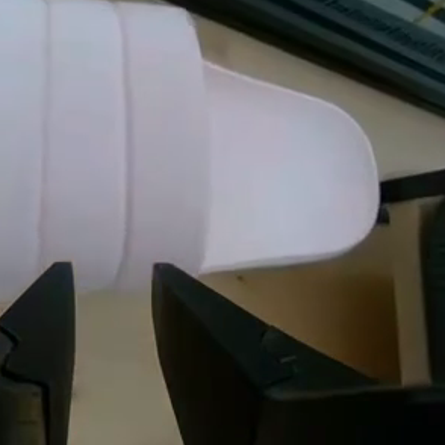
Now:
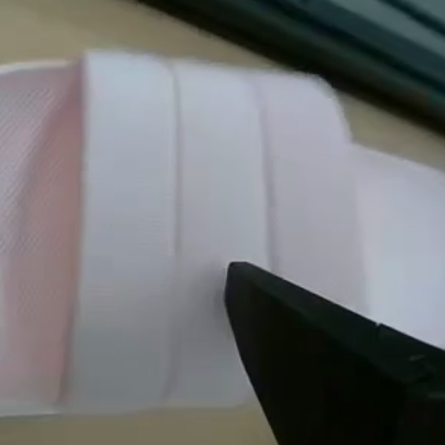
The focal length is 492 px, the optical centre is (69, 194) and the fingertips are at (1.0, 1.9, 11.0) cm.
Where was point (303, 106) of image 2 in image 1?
[164, 33]
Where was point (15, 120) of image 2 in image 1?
out of view
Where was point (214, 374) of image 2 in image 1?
[81, 269]
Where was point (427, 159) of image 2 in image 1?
[322, 94]
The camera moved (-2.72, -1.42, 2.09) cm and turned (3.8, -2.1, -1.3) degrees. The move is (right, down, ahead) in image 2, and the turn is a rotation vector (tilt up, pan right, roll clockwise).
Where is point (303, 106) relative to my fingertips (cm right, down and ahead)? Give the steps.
In image 1: (164, 33)
Lens distortion: small
Without the rotation = (164, 33) rotated by (-3.8, 2.1, 1.3) degrees = (184, 70)
Shift in x = 184 - 303 = -119 px
Pixels from centre = 184 - 69 = 115 px
Depth = (focal length * move right - pixels from centre * move ahead) / shift = (492 * (-2.72) - 115 * 2.09) / (-119) = (-1338.24 - 240.35) / (-119) = -1578.59 / (-119) = 13.3 cm
Right of the camera = (x - centre x) * depth / focal length = (303 - 69) * 13.3 / 492 = 6.3 cm
Down from the camera = (y - centre y) * depth / focal length = (106 - 194) * 13.3 / 492 = -2.4 cm
From the fingertips = (right, down, depth) - fingertips = (6.3, -2.4, 13.3) - (1.0, 1.9, 11.0) = (5.3, -4.3, 2.3) cm
If I closed now, would that point be between the fingertips? no
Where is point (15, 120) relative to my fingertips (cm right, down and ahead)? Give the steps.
In image 1: out of view, so can't triangulate
Estimated depth ≈ 13.1 cm
Right of the camera = (x - centre x) * depth / focal length = (15 - 69) * 13.1 / 492 = -1.4 cm
Down from the camera = (y - centre y) * depth / focal length = (120 - 194) * 13.1 / 492 = -2.0 cm
From the fingertips = (right, down, depth) - fingertips = (-1.4, -2.0, 13.1) - (1.0, 1.9, 11.0) = (-2.4, -3.9, 2.1) cm
If I closed now, would that point be between the fingertips? no
